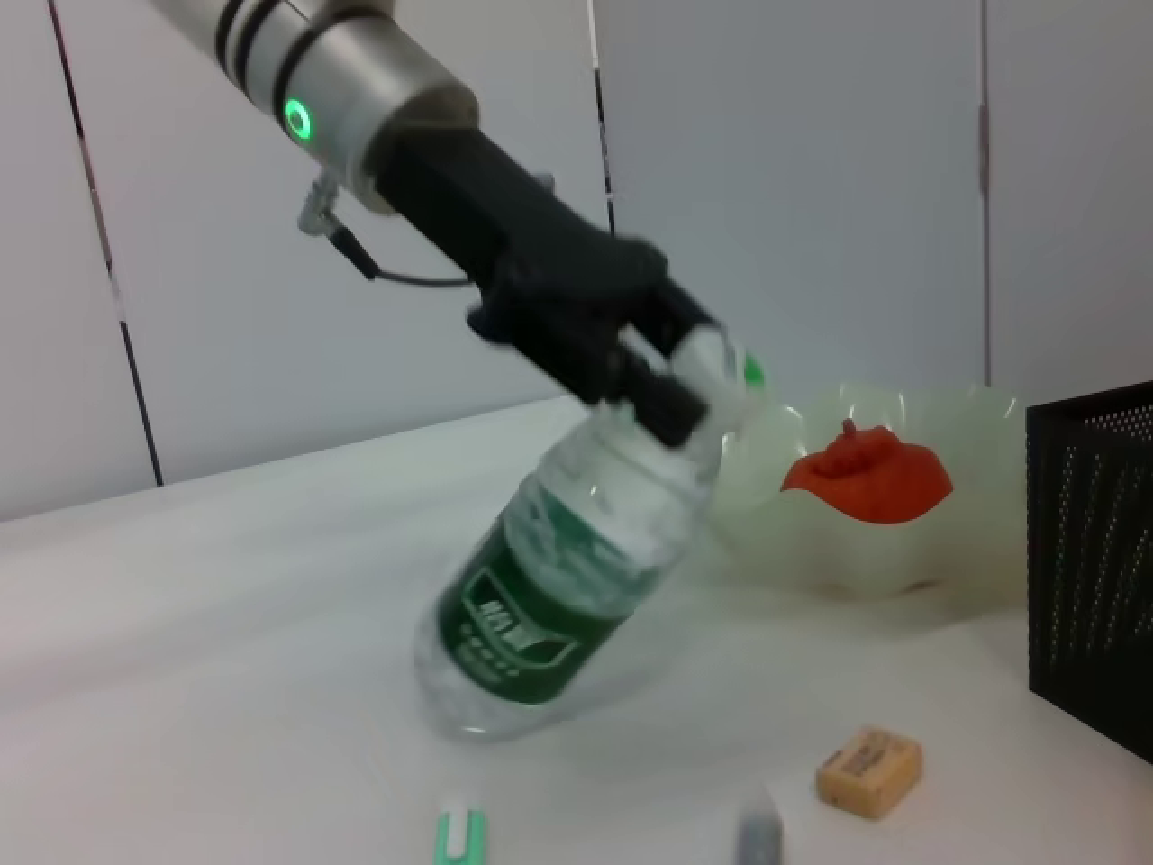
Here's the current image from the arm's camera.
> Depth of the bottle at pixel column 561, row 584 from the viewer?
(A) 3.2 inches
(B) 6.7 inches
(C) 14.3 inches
(C)
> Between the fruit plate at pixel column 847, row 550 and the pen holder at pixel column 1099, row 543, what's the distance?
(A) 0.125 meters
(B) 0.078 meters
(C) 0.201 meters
(A)
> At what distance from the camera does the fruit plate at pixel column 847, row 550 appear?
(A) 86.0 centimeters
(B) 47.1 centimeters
(B)
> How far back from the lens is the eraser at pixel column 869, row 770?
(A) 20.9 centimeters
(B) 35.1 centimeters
(B)
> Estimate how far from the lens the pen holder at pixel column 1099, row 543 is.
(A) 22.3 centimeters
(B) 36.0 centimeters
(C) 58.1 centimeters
(B)
